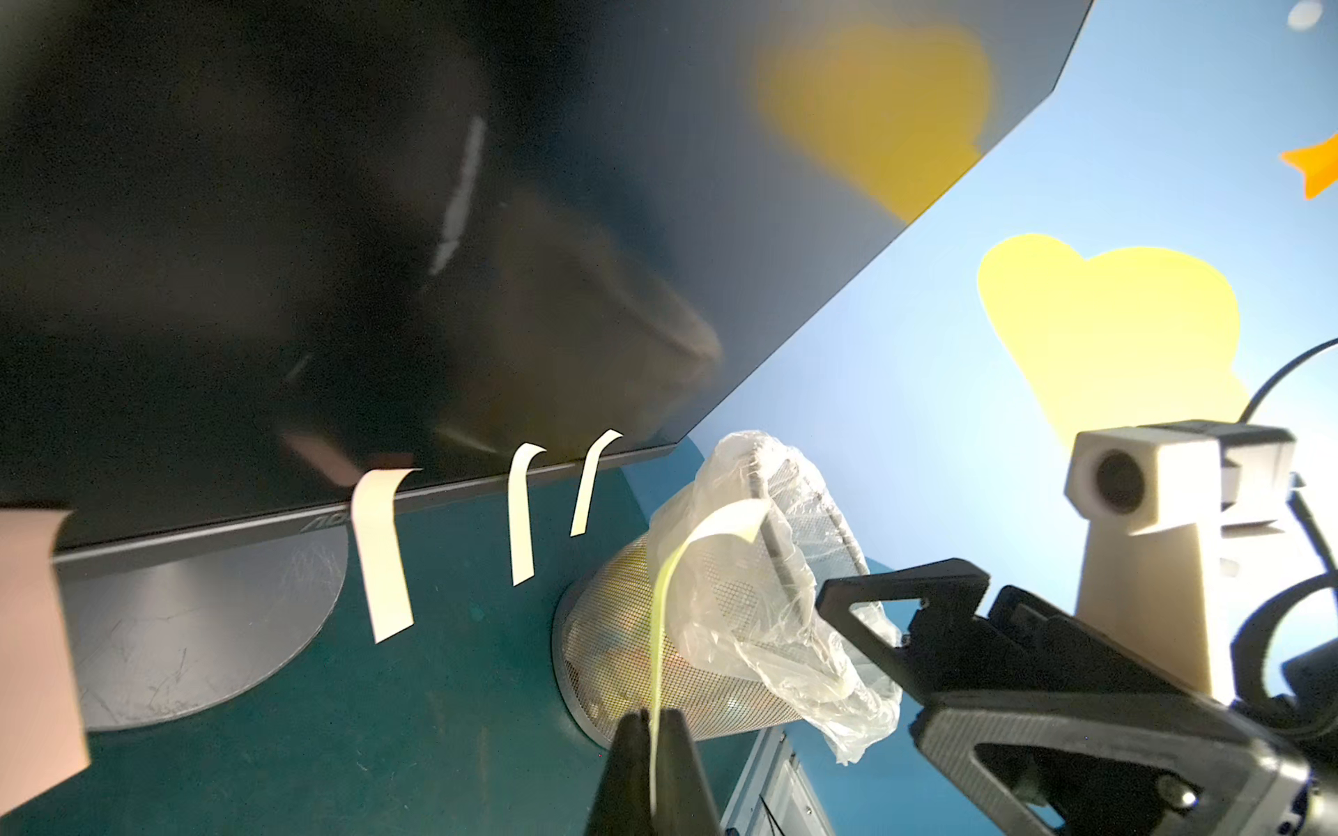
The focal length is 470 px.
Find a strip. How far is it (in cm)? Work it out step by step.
Position in the image: (373, 494)
Endpoints: (381, 641), (384, 470)
Apparent size = sqrt((384 - 381)^2 + (641 - 470)^2) = 171 px
Physical size ≈ 6.2 cm
Depth = focal length * physical size / apparent size = 470 * 6.2 / 171 = 17.0 cm
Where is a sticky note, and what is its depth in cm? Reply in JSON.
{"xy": [518, 489], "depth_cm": 24.9}
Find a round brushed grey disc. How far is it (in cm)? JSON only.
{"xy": [183, 631], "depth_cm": 26.5}
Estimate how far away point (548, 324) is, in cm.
16.5
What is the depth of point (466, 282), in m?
0.126
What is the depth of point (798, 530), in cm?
53.0
